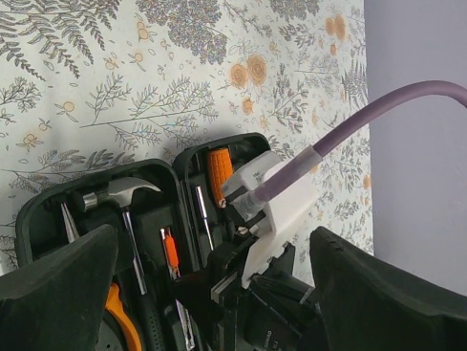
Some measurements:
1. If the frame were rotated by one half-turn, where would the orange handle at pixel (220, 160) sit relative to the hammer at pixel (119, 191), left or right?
left
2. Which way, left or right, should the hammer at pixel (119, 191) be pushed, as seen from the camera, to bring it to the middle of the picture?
right
